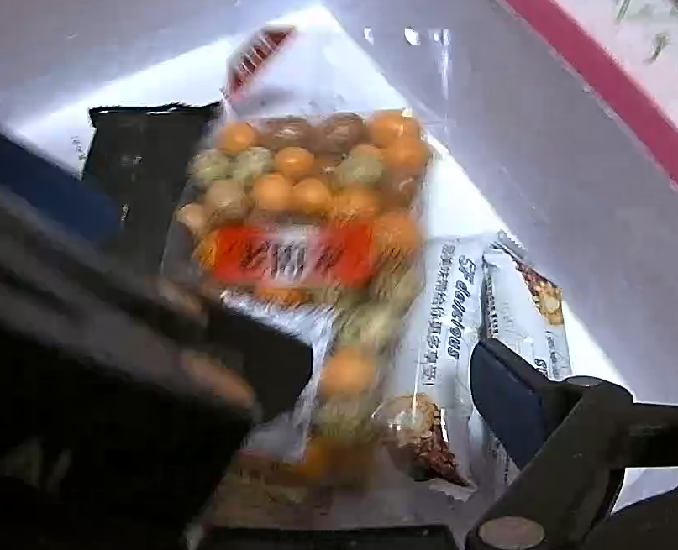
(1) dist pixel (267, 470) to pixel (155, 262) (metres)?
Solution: ~0.091 metres
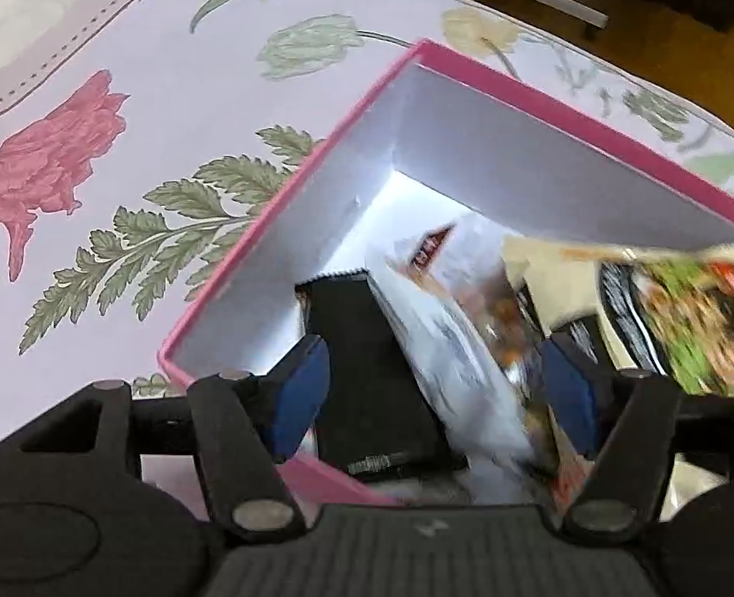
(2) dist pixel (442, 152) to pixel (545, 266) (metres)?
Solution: ~0.109 metres
